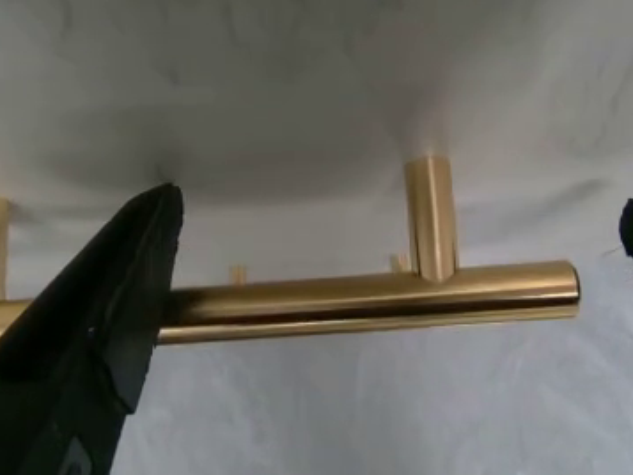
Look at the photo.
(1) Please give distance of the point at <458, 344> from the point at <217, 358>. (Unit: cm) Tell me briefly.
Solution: That's roughly 23.8cm.
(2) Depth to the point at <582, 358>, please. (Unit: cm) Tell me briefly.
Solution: 55.1cm.
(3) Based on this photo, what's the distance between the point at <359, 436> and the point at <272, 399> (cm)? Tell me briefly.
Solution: Estimated: 9.1cm.
